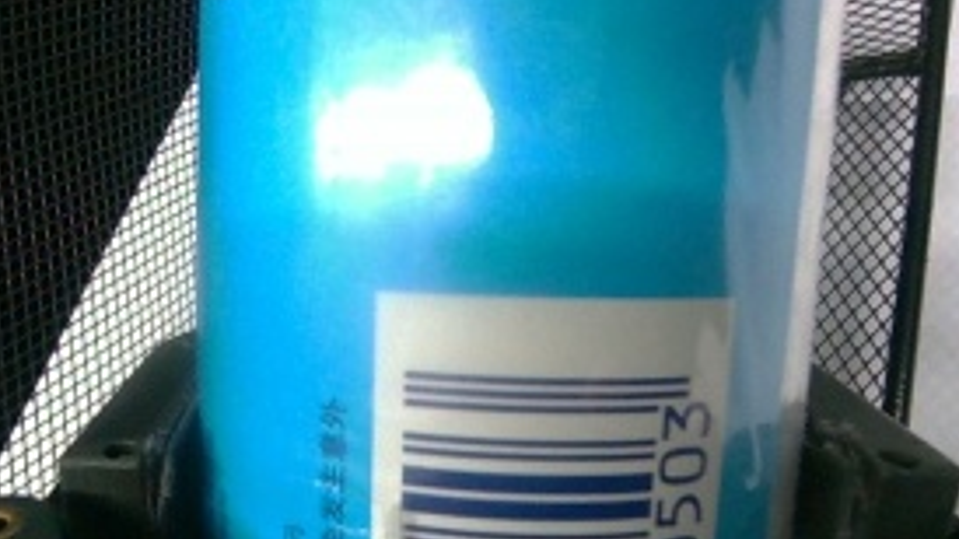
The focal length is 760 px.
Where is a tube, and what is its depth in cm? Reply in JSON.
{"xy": [474, 243], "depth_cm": 5.3}
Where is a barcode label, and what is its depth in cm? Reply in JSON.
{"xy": [544, 523], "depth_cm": 5.7}
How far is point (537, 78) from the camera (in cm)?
5.1
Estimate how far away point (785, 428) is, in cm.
6.5
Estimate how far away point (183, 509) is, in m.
0.07
